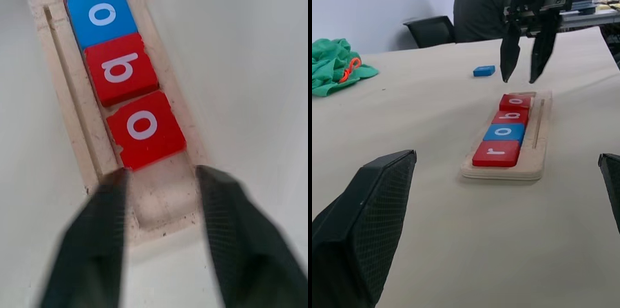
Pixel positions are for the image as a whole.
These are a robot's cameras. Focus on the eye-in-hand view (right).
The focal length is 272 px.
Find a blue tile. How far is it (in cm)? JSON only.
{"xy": [483, 70], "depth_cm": 43.1}
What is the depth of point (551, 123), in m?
0.26
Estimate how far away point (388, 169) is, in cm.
7.4
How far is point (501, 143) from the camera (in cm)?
21.3
